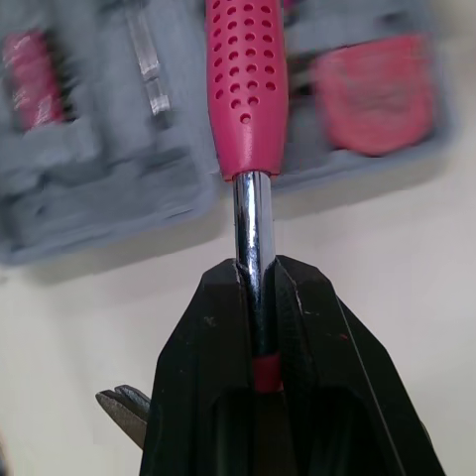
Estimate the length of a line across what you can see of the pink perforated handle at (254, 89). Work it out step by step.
Physical span ~ 2.2 cm
Edges: (207, 90), (287, 89)
Span in the image = sqrt((287 - 207)**2 + (90 - 89)**2) = 80 px
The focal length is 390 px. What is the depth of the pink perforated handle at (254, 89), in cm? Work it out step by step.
Distance = focal length * physical span / span in the image = 390 * 2.2 / 80 = 10.7 cm
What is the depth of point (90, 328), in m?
0.206
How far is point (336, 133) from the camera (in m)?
0.196
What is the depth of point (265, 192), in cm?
10.0
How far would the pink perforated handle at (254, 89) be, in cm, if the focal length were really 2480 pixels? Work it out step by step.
Distance = focal length * physical span / span in the image = 2480 * 2.2 / 80 = 68.2 cm
